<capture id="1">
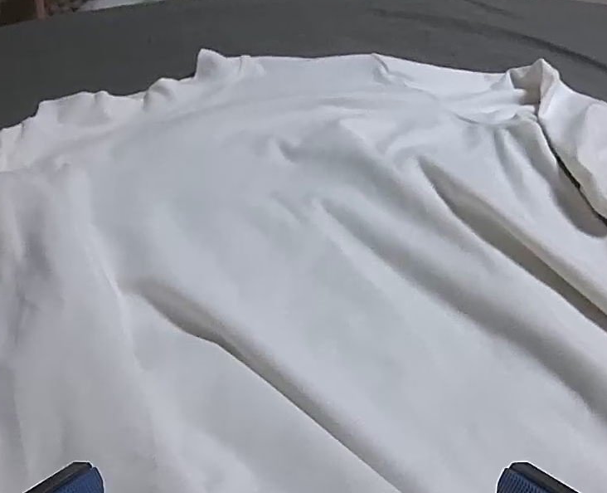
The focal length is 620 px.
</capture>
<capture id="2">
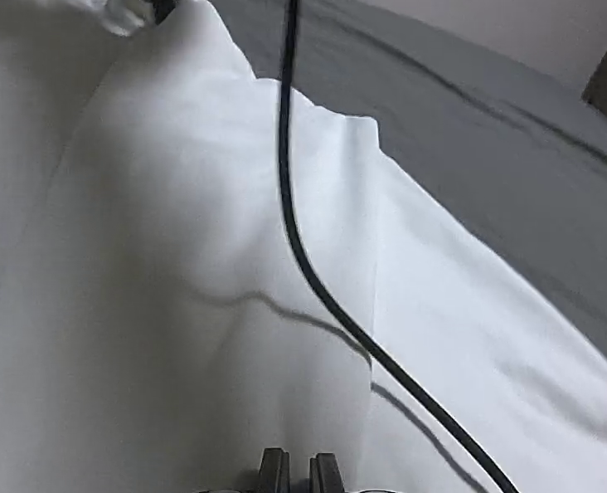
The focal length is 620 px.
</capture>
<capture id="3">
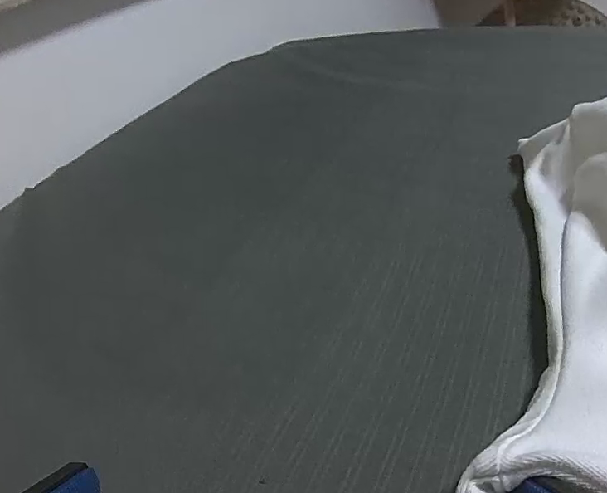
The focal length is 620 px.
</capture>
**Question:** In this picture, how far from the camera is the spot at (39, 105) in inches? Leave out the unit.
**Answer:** 17.5

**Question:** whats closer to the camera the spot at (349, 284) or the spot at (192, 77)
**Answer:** spot at (349, 284)

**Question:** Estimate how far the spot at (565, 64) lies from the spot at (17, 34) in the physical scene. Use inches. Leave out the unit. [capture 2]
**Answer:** 108.4

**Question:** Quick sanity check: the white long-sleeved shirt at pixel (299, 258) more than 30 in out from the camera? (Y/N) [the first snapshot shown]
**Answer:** N

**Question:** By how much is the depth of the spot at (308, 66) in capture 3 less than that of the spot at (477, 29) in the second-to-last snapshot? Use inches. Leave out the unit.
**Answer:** 67.7

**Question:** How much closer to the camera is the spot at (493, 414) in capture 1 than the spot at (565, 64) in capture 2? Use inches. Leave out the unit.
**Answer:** 91.8

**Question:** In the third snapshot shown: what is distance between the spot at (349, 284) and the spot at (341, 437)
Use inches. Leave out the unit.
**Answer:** 3.1

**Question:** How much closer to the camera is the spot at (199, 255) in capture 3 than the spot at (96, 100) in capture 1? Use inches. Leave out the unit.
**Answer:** 7.9

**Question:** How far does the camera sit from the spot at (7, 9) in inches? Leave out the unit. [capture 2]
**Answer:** 12.7

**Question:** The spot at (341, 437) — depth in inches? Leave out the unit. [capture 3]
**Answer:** 6.3

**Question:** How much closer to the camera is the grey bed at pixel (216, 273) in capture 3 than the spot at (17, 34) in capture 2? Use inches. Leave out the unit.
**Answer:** 1.8

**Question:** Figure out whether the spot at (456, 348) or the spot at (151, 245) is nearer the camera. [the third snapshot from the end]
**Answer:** spot at (456, 348)

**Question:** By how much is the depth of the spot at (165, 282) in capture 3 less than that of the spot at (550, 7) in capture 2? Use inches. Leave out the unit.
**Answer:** 82.4

